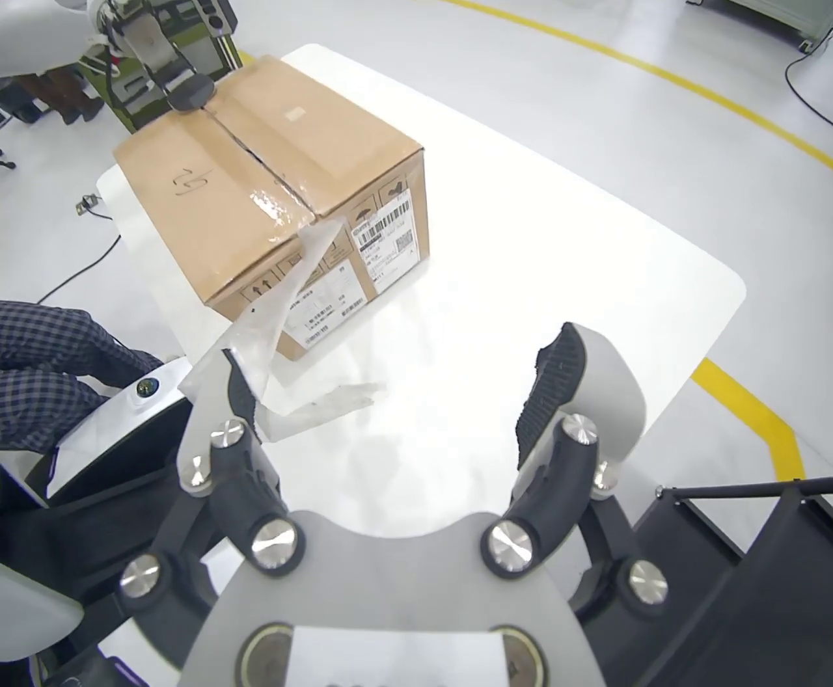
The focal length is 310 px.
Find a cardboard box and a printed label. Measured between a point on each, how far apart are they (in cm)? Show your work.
Cardboard box: pixel (276, 156), depth ≈ 30.4 cm
Printed label: pixel (334, 299), depth ≈ 36.7 cm
Offset across the image ≈ 14.3 cm
Depth offset = 36.7 - 30.4 = 6.3 cm
Total distance = √(offset across the image² + depth offset²) = √(14.3² + 6.3²) = 15.6 cm
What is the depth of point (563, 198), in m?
0.439
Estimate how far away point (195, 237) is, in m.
0.278
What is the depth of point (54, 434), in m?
0.647
